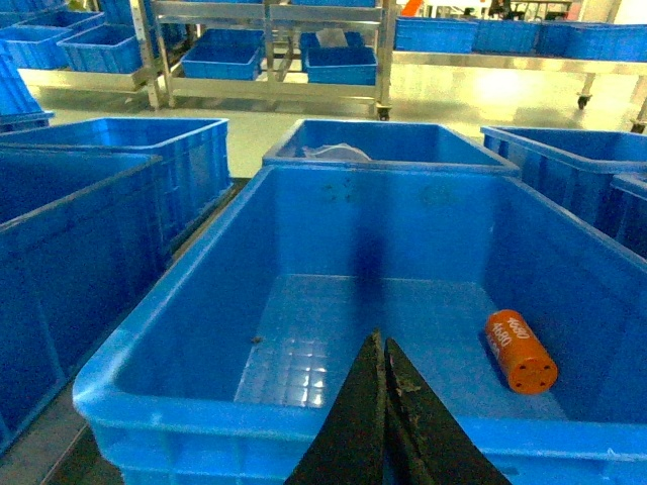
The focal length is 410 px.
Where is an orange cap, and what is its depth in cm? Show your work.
Pixel: (521, 350)
Opposite edges: (499, 310), (541, 392)
Size in pixels = sqrt((541 - 499)^2 + (392 - 310)^2) = 92 px
Actual size: about 8.8 cm
Distance = focal length * actual size / size in pixels = 410 * 8.8 / 92 = 39.2 cm
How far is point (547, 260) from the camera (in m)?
0.41
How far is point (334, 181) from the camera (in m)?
0.53
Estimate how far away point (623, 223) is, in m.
0.53
